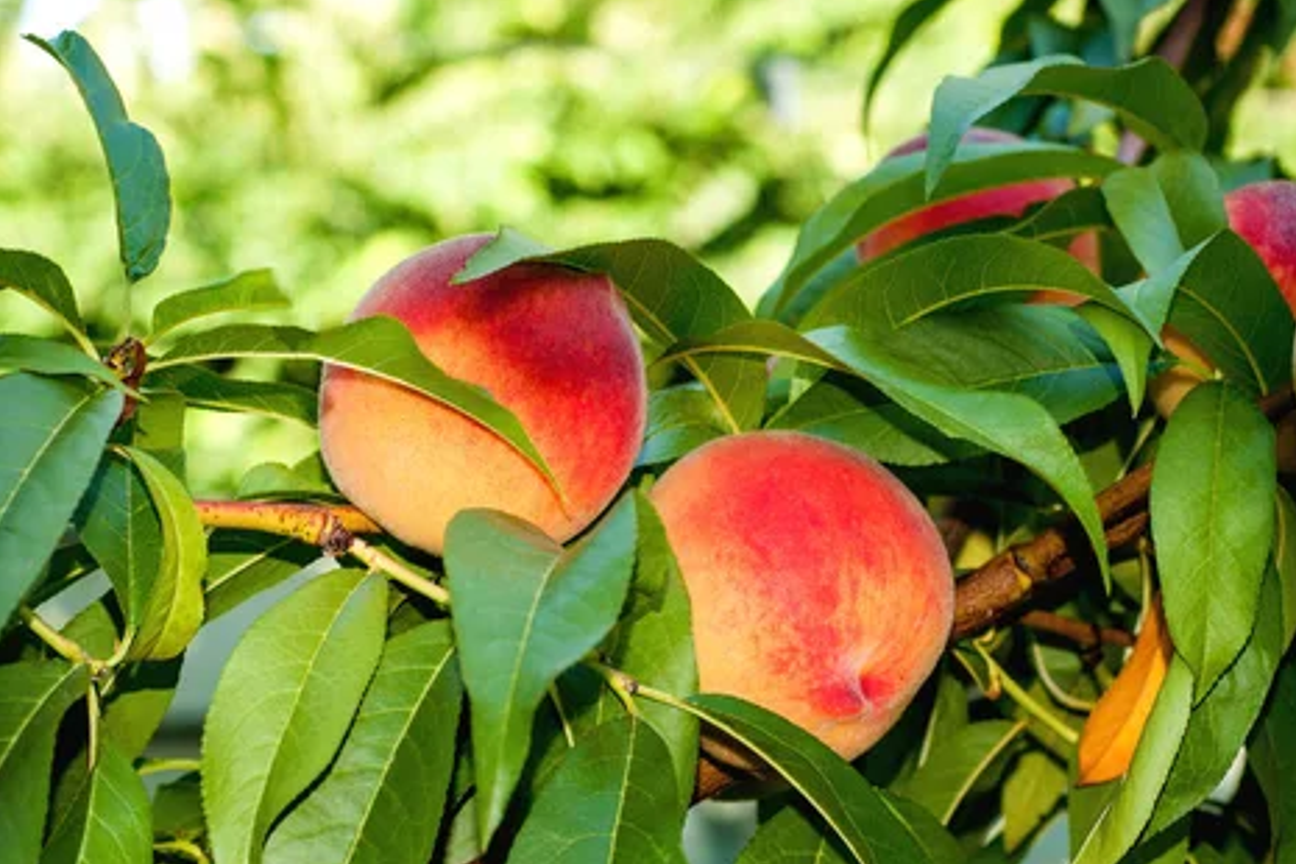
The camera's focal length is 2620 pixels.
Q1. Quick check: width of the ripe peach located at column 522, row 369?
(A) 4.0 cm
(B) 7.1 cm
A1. (B) 7.1 cm

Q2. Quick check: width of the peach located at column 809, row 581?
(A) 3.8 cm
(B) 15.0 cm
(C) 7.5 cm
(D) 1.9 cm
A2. (C) 7.5 cm

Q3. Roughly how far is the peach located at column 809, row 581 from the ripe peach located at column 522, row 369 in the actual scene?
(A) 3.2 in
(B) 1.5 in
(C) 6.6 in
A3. (A) 3.2 in

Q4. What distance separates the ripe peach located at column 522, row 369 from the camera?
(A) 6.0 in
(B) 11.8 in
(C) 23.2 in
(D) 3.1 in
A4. (C) 23.2 in

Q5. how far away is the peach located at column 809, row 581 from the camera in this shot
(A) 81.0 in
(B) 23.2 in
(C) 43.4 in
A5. (B) 23.2 in

